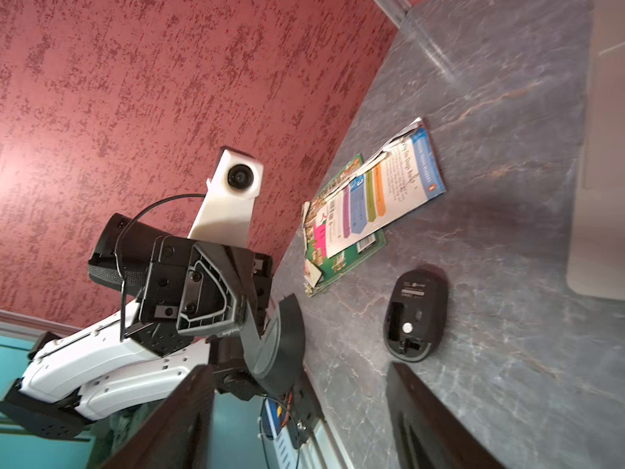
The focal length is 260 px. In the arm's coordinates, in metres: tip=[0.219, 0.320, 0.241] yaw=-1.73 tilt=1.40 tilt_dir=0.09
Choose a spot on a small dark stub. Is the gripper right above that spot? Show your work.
Small dark stub: at (413, 344)
Going straight down, the gripper lands at: (562, 451)
Offset right in the image ~ -0.072 m
Offset up in the image ~ 0.089 m
Image right, in the arm's axes = (cos(yaw), sin(yaw)) = (cos(-1.73), sin(-1.73)) = (-0.159, -0.987)
Image up, in the arm's axes = (-sin(yaw), cos(yaw)) = (0.987, -0.159)
Move = offset right * image right + offset up * image up = -0.072 * (-0.159, -0.987) + 0.089 * (0.987, -0.159) = (0.099, 0.057) m
Target = tip + move = (0.219, 0.320) + (0.099, 0.057) = (0.318, 0.377) m
Distance to move = sqrt(0.099**2 + 0.057**2) = 0.114 m
Lined up (within 0.02 m)? 0.114 >= 0.02, so no
